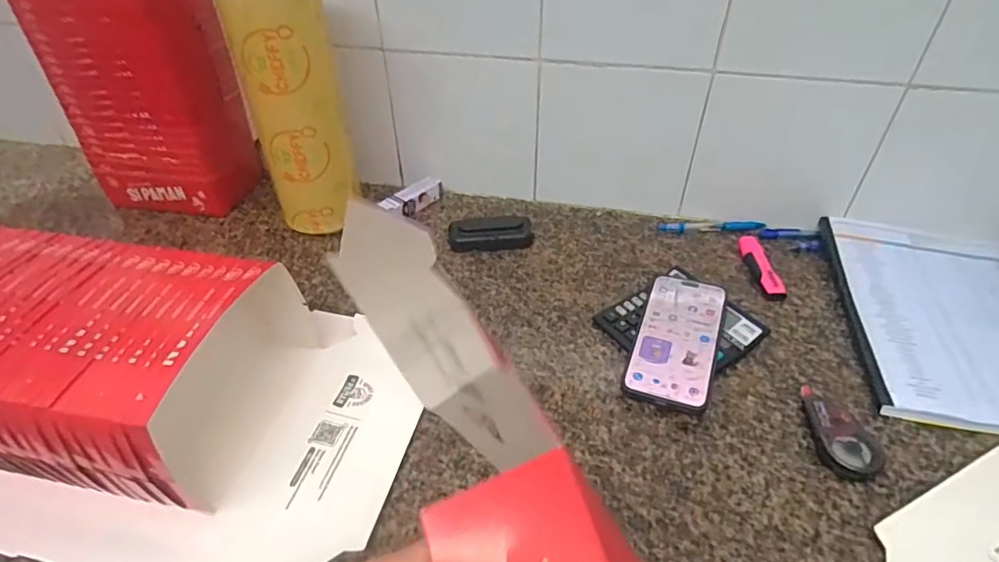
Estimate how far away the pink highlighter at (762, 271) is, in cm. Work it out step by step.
Endpoints: (742, 235), (779, 300)
True size ≈ 8.9 cm
Size in the image = √((779 − 742)² + (300 − 235)²) = 75 px
Focal length ≈ 540 px
Depth = focal length × true size ÷ size in the image = 540 × 8.9 ÷ 75 = 64.1 cm
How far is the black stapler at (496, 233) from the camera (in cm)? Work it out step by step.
Endpoints: (447, 236), (533, 231)
True size ≈ 10.9 cm
Size in the image = √((533 − 447)² + (236 − 231)²) = 86 px
Depth = focal length × true size ÷ size in the image = 540 × 10.9 ÷ 86 = 68.4 cm
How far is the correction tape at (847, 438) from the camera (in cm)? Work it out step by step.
Endpoints: (800, 389), (882, 469)
True size ≈ 10.2 cm
Size in the image = √((882 − 800)² + (469 − 389)²) = 115 px
Depth = focal length × true size ÷ size in the image = 540 × 10.2 ÷ 115 = 47.9 cm
